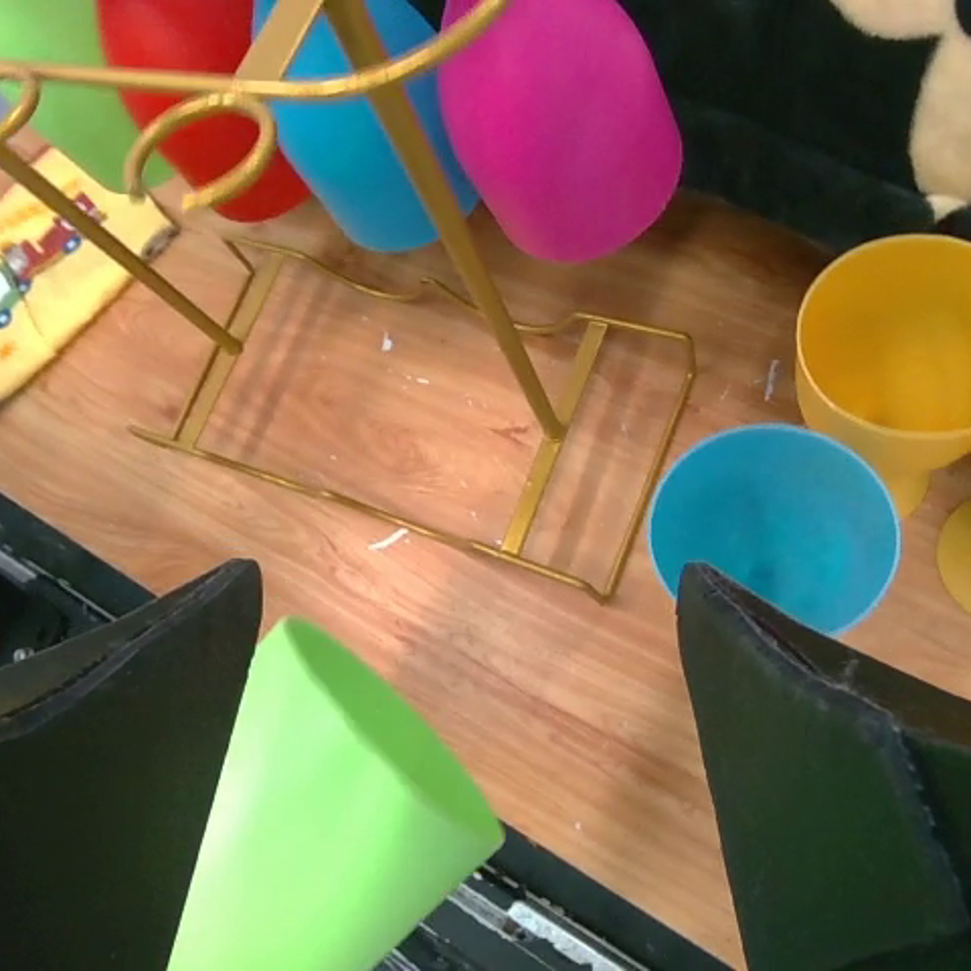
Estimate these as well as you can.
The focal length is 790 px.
TCP approach offset of the blue bowl seen at (x=769, y=504): 5.2in
the blue bowl seen at (x=769, y=504) side relative to gripper (left/right): right
